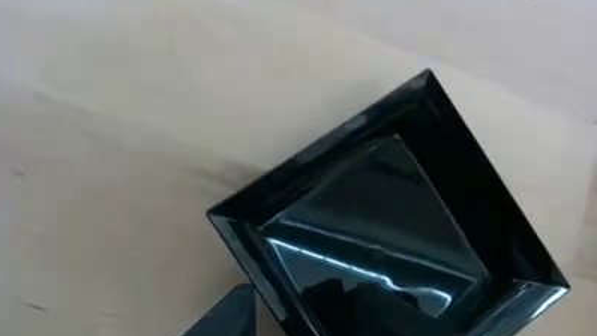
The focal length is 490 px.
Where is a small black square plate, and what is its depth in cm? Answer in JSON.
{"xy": [387, 212], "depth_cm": 11.7}
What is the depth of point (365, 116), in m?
0.11
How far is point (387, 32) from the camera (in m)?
0.13
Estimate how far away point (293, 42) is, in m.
0.12
